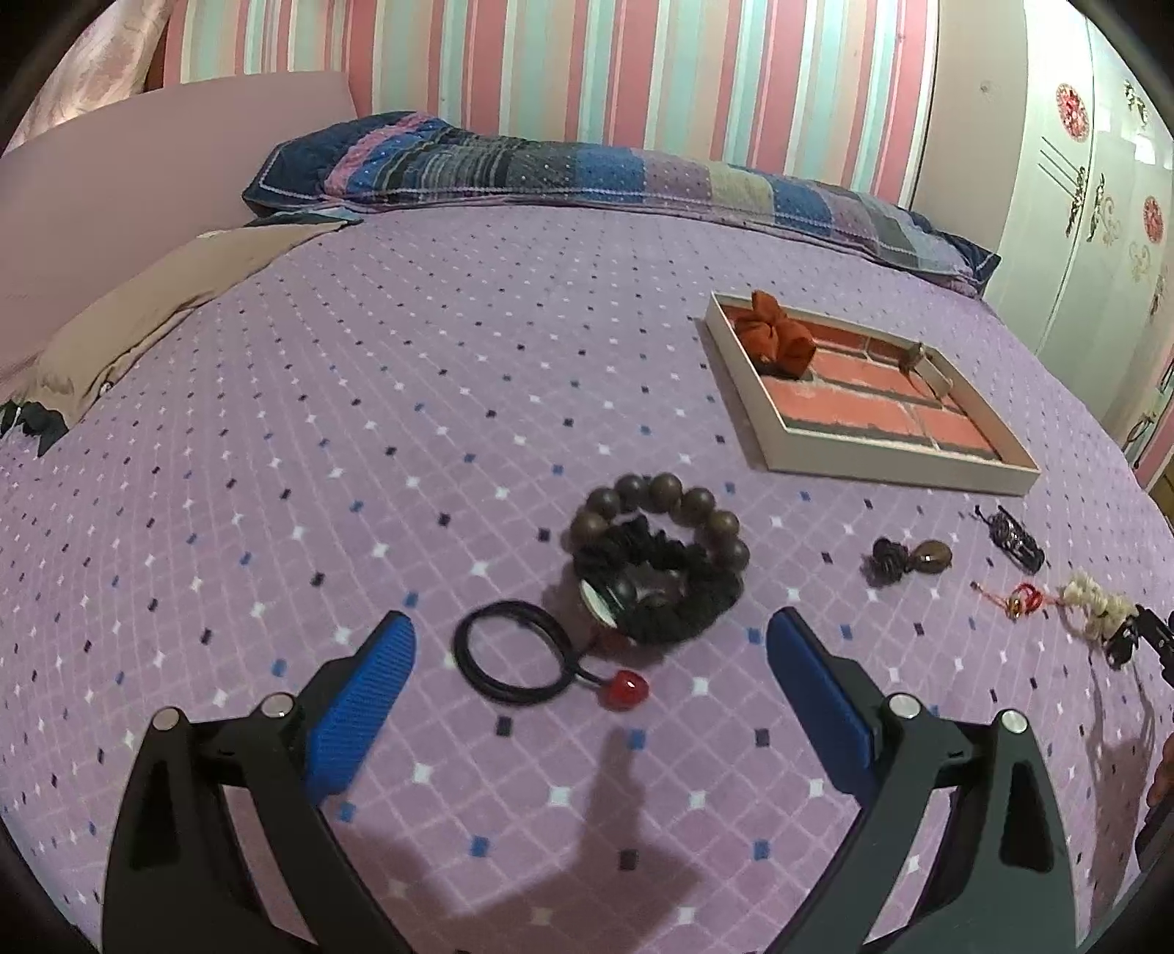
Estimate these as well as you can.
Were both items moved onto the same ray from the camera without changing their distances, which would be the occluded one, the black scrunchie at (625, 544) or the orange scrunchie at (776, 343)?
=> The orange scrunchie
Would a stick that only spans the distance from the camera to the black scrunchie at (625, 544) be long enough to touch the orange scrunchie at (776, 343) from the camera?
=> No
